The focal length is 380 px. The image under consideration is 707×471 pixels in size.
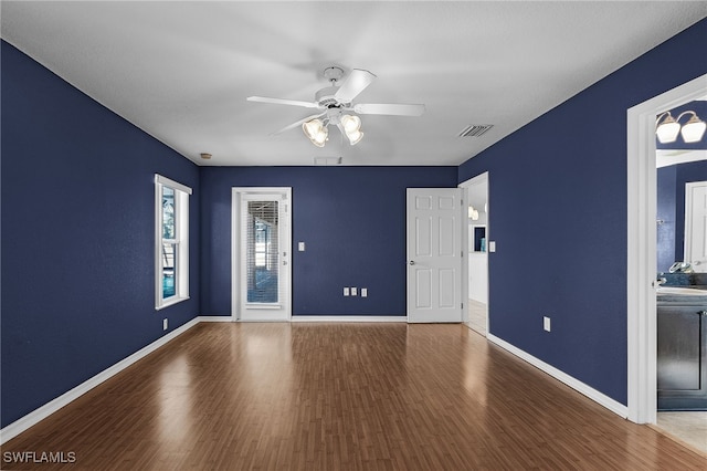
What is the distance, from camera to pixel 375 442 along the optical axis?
2.35m

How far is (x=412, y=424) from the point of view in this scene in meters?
2.58

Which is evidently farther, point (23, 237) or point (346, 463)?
point (23, 237)

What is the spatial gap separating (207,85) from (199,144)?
6.38 feet

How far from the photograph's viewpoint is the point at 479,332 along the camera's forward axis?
5.39 metres

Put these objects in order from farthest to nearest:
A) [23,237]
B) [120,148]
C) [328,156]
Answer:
[328,156] > [120,148] > [23,237]

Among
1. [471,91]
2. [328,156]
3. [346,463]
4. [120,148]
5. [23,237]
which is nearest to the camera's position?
[346,463]

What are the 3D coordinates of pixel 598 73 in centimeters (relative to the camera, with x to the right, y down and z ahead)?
(183, -121, 283)

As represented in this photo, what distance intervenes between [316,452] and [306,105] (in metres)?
2.24

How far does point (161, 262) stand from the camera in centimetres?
462

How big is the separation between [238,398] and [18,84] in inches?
105

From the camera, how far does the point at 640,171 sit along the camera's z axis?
2592 millimetres

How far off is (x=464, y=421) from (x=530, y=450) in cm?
46

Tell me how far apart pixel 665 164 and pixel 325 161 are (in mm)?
4135

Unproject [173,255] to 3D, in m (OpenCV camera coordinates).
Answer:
(-2.63, 0.30, 5.54)

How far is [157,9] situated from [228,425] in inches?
101

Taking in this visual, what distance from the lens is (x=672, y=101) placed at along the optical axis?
7.72ft

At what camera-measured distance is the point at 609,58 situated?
2.58 metres

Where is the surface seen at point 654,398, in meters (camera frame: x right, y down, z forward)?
(2.07, 1.12, 2.61)

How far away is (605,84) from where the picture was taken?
2.89 metres

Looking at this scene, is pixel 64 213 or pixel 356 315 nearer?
pixel 64 213

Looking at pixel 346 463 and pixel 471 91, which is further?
pixel 471 91

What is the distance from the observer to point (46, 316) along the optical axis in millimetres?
2717
